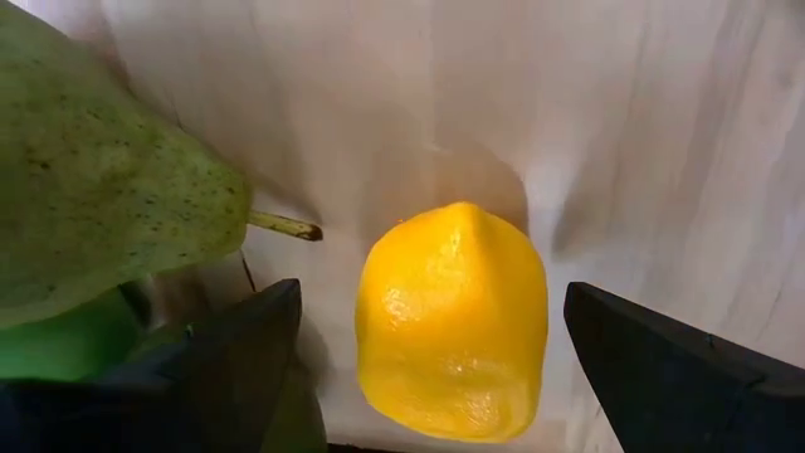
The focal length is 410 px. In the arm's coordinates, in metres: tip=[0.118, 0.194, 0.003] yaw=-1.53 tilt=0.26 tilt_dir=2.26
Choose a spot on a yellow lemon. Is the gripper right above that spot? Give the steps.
Yellow lemon: pixel (454, 320)
Going straight down, the gripper lands at: (442, 300)
Offset right in the picture: about 0.004 m
Offset up in the picture: about 0.008 m (measured in the arm's xy plane; from this camera angle, the point appears below the landing spot)
Picture right, in the arm's axes = (cos(yaw), sin(yaw)) = (cos(-1.53), sin(-1.53)) = (0.041, -0.999)
Picture up, in the arm's axes = (-sin(yaw), cos(yaw)) = (0.999, 0.041)
Move = offset right * picture right + offset up * picture up = 0.004 * (0.041, -0.999) + 0.008 * (0.999, 0.041) = (0.008, -0.004) m
Target = tip + move = (0.118, 0.194) + (0.008, -0.004) = (0.126, 0.190) m
Length of the move = sqrt(0.008^2 + (-0.004)^2) = 0.009 m
Lined up (within 0.02 m)? 0.009 < 0.02, so yes
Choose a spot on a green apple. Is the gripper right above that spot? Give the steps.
Green apple: pixel (57, 346)
Going straight down, the gripper lands at: (442, 300)
Offset right in the picture: about -0.093 m
Offset up in the picture: about -0.004 m
Picture right, in the arm's axes = (cos(yaw), sin(yaw)) = (cos(-1.53), sin(-1.53)) = (0.041, -0.999)
Picture up, in the arm's axes = (-sin(yaw), cos(yaw)) = (0.999, 0.041)
Move = offset right * picture right + offset up * picture up = -0.093 * (0.041, -0.999) + (-0.004) * (0.999, 0.041) = (-0.008, 0.093) m
Target = tip + move = (0.118, 0.194) + (-0.008, 0.093) = (0.110, 0.287) m
Length of the move = sqrt((-0.008)^2 + 0.093^2) = 0.093 m
Lined up (within 0.02 m)? 0.093 >= 0.02, so no
